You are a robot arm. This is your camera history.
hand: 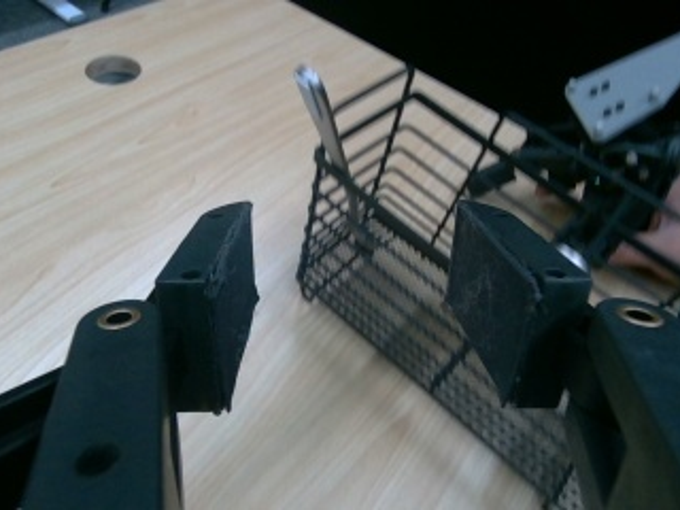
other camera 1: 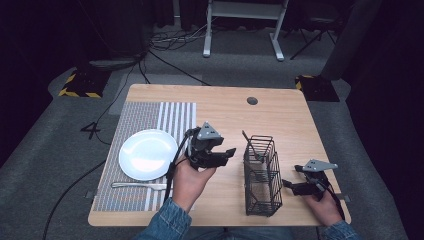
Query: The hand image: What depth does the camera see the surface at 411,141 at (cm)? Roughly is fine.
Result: Around 44 cm
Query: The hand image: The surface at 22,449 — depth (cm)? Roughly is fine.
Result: Around 6 cm
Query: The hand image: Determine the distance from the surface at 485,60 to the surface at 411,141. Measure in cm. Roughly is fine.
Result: Around 73 cm
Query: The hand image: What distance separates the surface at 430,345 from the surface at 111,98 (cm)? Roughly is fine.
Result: Around 34 cm
